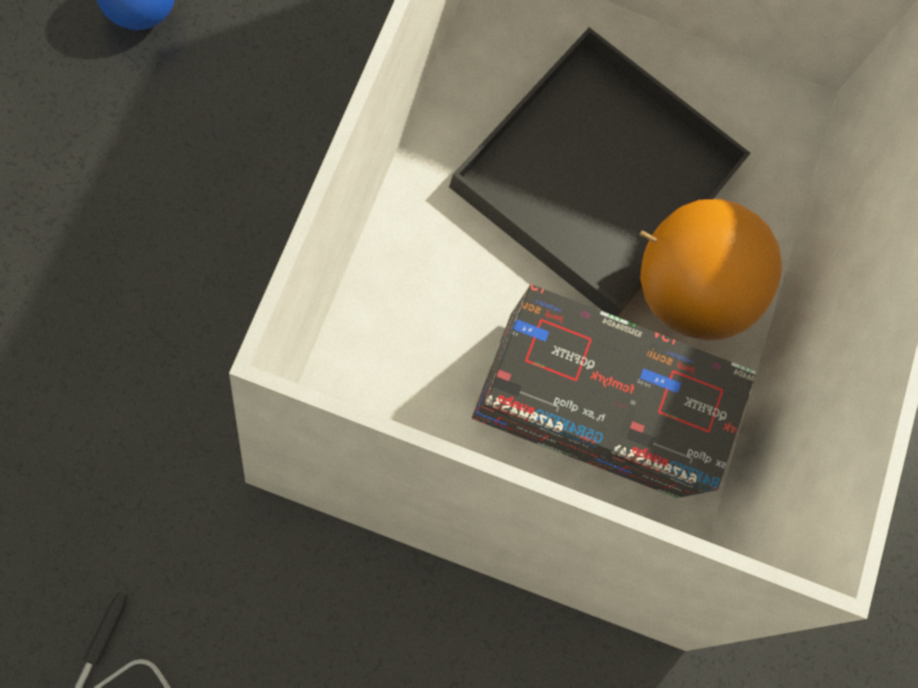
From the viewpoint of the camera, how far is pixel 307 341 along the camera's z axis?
0.648 m

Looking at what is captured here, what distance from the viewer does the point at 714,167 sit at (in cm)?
75.9

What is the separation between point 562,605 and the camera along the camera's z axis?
67.1 cm

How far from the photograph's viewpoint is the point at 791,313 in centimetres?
70.0

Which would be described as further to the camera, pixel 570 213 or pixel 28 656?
pixel 570 213

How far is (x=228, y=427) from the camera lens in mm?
674

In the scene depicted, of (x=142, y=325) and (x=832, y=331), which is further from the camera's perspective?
(x=142, y=325)

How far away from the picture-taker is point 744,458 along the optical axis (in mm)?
682

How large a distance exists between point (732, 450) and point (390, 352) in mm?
207

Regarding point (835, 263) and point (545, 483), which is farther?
point (835, 263)

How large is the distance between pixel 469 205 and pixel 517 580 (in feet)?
0.741

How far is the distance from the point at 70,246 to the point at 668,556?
395 millimetres

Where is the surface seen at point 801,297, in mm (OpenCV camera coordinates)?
(195, -26, 693)

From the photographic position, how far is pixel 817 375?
61.3 cm

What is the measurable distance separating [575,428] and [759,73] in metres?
0.306

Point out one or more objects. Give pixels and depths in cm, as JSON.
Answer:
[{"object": "box", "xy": [614, 395], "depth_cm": 62.6}]

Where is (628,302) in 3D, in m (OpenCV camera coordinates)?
(0.099, -0.024, 0.706)

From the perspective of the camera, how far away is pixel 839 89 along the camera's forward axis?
78.8 centimetres
